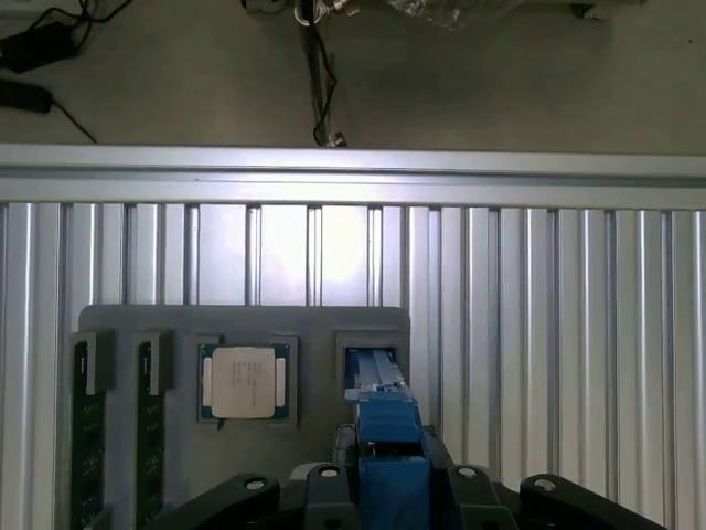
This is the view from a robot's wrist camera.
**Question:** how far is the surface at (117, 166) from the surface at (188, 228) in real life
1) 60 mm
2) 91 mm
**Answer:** 1)

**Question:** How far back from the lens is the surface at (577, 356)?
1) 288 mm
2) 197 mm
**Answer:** 1)

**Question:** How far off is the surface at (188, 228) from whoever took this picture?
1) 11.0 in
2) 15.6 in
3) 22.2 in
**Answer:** 1)

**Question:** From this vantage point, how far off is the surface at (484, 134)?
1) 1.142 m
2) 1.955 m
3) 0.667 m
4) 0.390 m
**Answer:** 1)

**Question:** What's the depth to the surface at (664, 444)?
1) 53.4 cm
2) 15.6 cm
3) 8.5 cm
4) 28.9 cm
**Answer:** 4)

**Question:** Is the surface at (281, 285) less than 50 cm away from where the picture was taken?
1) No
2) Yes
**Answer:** 2)

